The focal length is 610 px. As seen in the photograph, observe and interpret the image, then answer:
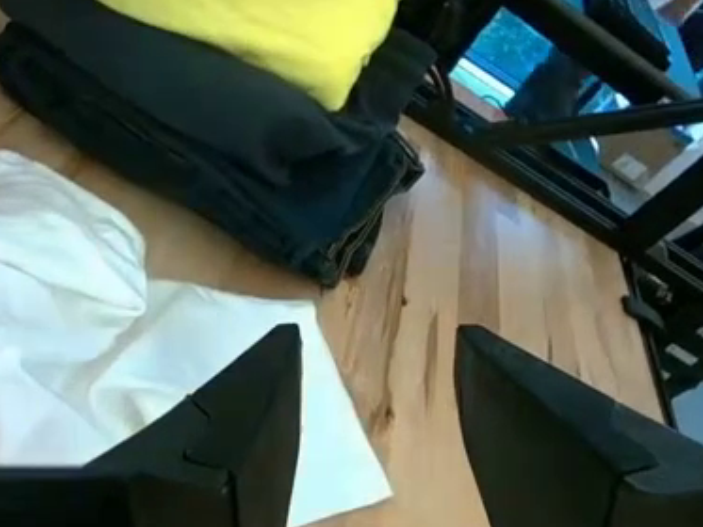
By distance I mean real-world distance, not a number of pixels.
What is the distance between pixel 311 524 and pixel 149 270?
0.171m

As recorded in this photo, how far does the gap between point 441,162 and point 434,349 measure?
26.6cm

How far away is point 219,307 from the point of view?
36.6 cm

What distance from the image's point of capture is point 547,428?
0.227 ft

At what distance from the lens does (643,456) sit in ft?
0.209

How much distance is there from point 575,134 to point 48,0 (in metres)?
0.533

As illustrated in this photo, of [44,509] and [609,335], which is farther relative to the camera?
[609,335]

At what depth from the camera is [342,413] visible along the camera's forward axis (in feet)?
1.214

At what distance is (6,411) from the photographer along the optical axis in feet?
0.715

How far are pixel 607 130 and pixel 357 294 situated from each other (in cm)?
37.9

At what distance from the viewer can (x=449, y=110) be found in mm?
687

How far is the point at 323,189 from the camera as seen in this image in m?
0.402

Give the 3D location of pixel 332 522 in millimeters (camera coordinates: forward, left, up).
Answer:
(323, 11, -136)

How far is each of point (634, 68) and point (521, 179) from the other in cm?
39.1

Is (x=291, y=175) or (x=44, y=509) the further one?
(x=291, y=175)

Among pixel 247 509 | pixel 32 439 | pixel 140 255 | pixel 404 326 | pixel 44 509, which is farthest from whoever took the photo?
pixel 404 326

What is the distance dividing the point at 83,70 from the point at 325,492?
0.279m

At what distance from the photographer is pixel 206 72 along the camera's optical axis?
34.8 centimetres

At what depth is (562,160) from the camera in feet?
2.555

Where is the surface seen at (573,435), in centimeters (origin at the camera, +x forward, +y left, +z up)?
(7.0, -2.5, -1.9)

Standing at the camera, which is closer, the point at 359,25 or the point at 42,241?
the point at 42,241

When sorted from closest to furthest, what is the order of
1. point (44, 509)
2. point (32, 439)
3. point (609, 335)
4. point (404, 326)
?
point (44, 509)
point (32, 439)
point (404, 326)
point (609, 335)

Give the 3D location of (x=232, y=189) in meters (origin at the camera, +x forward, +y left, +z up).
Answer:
(0.363, 0.072, 0.045)
